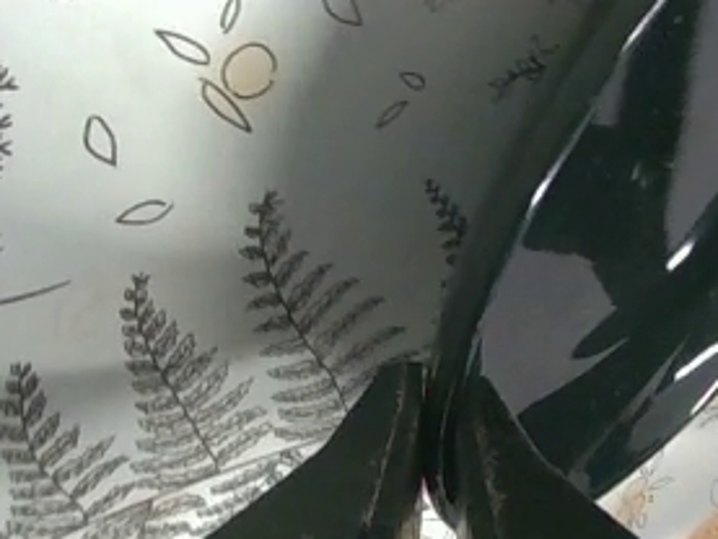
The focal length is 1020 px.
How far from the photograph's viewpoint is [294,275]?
0.148 metres

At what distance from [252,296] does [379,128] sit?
0.030 m

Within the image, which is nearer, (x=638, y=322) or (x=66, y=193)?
(x=66, y=193)

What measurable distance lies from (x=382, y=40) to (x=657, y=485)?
0.622ft

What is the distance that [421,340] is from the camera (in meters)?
0.174

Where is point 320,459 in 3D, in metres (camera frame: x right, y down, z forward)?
(-0.004, 0.020, 0.106)

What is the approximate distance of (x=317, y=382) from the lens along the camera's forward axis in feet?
0.541

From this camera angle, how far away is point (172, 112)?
120 mm

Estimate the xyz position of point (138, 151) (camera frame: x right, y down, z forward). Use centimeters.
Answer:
(-2.5, -1.4, 12.1)

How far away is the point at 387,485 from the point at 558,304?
0.268 feet

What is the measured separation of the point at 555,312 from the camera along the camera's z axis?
17.6 centimetres

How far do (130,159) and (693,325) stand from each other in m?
0.131

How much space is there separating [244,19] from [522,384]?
0.089 meters

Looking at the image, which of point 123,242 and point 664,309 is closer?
point 123,242

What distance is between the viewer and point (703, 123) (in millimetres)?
174

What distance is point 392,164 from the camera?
0.480 feet

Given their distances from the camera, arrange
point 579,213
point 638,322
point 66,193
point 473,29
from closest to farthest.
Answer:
1. point 66,193
2. point 473,29
3. point 579,213
4. point 638,322

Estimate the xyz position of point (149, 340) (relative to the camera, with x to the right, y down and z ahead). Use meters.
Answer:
(-0.028, 0.010, 0.139)

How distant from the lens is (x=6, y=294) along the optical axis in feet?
0.400

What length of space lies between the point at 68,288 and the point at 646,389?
0.414 feet

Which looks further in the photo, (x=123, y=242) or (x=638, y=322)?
(x=638, y=322)

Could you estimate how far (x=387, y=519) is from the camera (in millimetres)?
99

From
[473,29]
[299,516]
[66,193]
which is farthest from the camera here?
[473,29]
